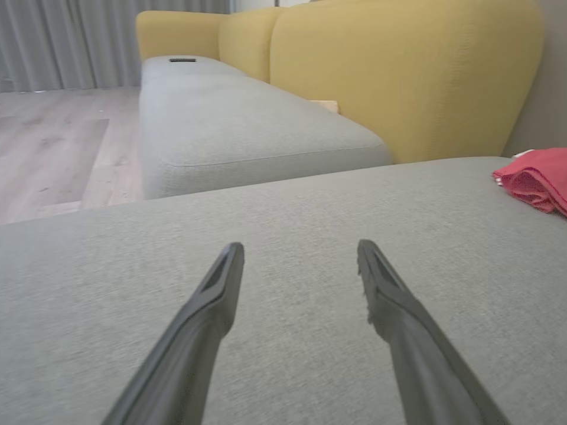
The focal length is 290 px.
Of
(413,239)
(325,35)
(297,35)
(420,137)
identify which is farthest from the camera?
(297,35)

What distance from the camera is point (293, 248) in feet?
0.799

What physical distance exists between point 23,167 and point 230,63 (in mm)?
1464

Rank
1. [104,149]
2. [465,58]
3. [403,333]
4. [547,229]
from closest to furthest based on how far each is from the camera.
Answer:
[403,333]
[547,229]
[465,58]
[104,149]

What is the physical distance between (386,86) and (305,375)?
2.554 ft

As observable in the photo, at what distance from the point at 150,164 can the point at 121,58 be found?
10.787ft

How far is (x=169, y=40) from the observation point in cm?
240.7

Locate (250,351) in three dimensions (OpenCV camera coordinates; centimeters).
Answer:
(-1.9, 8.0, 16.3)

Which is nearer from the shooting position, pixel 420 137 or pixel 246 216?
pixel 246 216

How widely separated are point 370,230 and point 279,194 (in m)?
0.123

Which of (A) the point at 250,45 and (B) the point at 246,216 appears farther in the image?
(A) the point at 250,45

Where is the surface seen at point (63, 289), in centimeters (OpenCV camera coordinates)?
(-15.6, 5.5, 20.5)

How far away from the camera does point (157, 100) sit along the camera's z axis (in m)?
0.923

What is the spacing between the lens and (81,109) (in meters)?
2.275

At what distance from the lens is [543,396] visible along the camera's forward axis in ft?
0.470

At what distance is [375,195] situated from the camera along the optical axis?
339mm

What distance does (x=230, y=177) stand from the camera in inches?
21.71

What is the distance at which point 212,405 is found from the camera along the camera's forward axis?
0.137 metres

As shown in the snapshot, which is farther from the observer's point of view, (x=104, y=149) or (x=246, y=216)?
(x=104, y=149)

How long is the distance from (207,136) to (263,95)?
0.410 metres

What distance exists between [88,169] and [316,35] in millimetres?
1121

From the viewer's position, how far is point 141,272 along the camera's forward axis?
219 millimetres

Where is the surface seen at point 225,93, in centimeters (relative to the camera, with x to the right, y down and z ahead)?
(-17.8, -37.0, 91.7)
